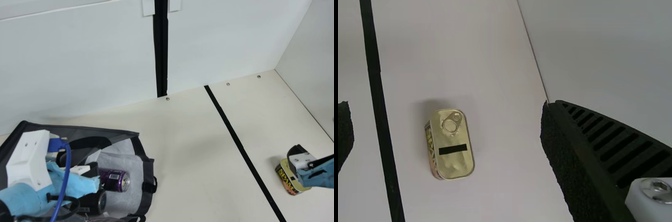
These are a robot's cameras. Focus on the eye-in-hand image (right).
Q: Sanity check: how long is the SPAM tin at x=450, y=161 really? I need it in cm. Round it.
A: About 10 centimeters.
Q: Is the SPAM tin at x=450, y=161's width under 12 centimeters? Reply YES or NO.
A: YES.
